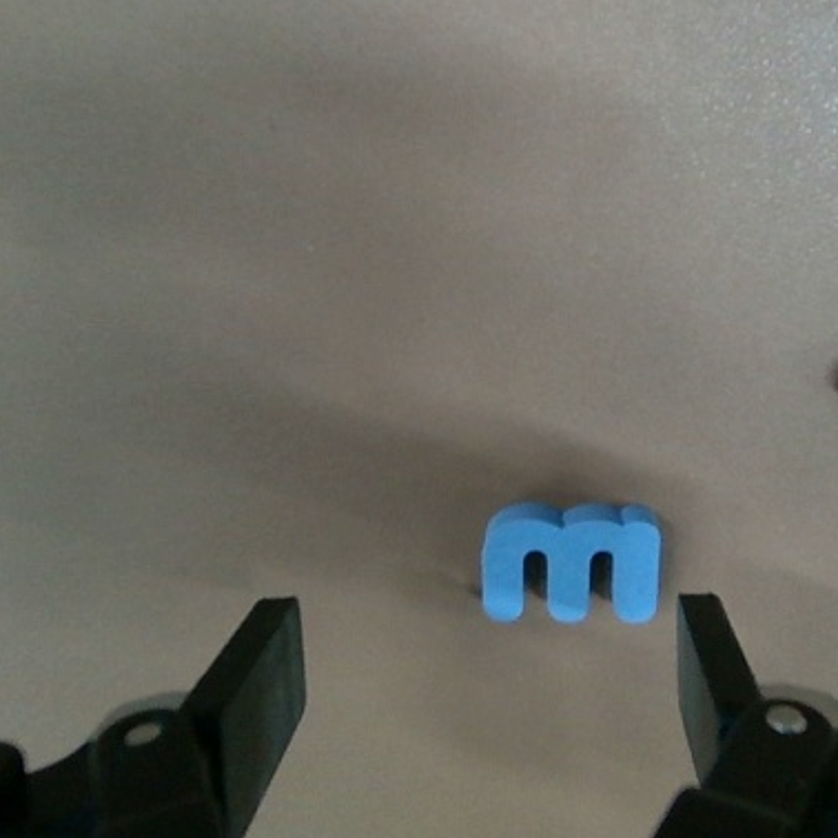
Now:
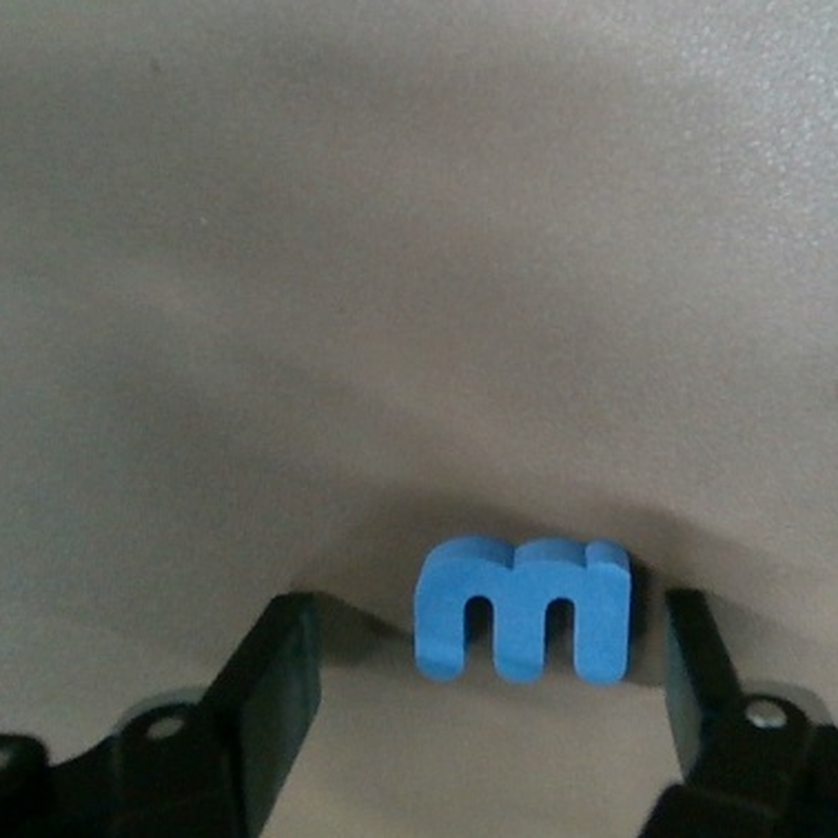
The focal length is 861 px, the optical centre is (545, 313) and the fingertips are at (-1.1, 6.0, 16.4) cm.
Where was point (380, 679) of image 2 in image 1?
[448, 619]
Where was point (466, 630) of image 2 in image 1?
[525, 578]
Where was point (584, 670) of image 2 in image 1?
[621, 611]
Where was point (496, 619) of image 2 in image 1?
[550, 569]
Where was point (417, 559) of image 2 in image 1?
[483, 520]
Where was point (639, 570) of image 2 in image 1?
[666, 527]
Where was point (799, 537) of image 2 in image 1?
[795, 499]
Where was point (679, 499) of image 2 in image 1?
[697, 469]
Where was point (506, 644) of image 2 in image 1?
[558, 589]
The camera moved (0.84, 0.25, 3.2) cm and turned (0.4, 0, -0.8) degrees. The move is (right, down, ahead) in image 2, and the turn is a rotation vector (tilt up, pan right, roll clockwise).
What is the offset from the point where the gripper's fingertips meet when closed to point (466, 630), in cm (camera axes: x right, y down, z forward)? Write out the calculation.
In image 1: (525, 578)
Lens distortion: small
Corrected for the turn = (525, 578) rotated by (-0.4, 0, 0.8) degrees = (521, 584)
Parallax in x = 521 − 466 = 55 px
Pixels from centre = 521 − 545 = -24 px
Depth = (focal length × move right − pixels from centre × move ahead) ÷ parallax = (861 × 0.84 − (-24) × 3.2) ÷ 55 = (723.24 − (-76.8)) ÷ 55 = 800.04 ÷ 55 = 14.5 cm
Right of the camera = (x − centre x) × depth ÷ focal length = (466 − 545) × 14.5 ÷ 861 = -1.3 cm
Down from the camera = (y − centre y) × depth ÷ focal length = (630 − 313) × 14.5 ÷ 861 = 5.3 cm
Offset = (right, down, depth) − fingertips = (-1.3, 5.3, 14.5) − (-1.1, 6.0, 16.4) = (-0.2, -0.7, -1.9) cm
Would closing now pinch that exact spot? yes
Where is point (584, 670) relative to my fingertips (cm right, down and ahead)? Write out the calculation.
In image 1: (621, 611)
Lens distortion: small
Corrected for the turn = (621, 611) rotated by (-0.4, 0, 0.8) degrees = (617, 619)
Parallax in y = 619 − 670 = -51 px
Pixels from centre = 619 − 313 = 306 px
Depth = (focal length × move down − pixels from centre × move ahead) ÷ parallax = (861 × 0.25 − 306 × 3.2) ÷ (-51) = (215.25 − 979.2) ÷ (-51) = -763.95 ÷ (-51) = 15.0 cm
Right of the camera = (x − centre x) × depth ÷ focal length = (584 − 545) × 15.0 ÷ 861 = 0.7 cm
Down from the camera = (y − centre y) × depth ÷ focal length = (670 − 313) × 15.0 ÷ 861 = 6.2 cm
Offset = (right, down, depth) − fingertips = (0.7, 6.2, 15.0) − (-1.1, 6.0, 16.4) = (1.8, 0.2, -1.4) cm
Would closing now pinch that exact spot? yes
